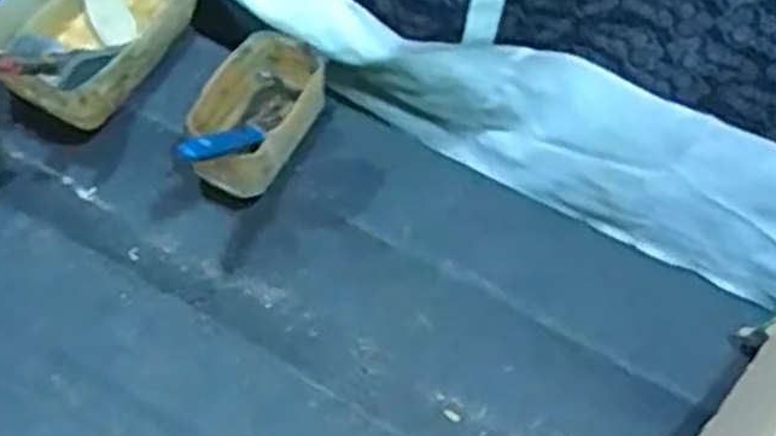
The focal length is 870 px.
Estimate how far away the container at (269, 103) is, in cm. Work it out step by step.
Edges: (306, 43), (208, 185)
Physical size ≈ 14.4 cm
Size in the image = √((306 - 208)² + (185 - 43)²) = 173 px
Depth = focal length × physical size / size in the image = 870 × 14.4 / 173 = 72.4 cm
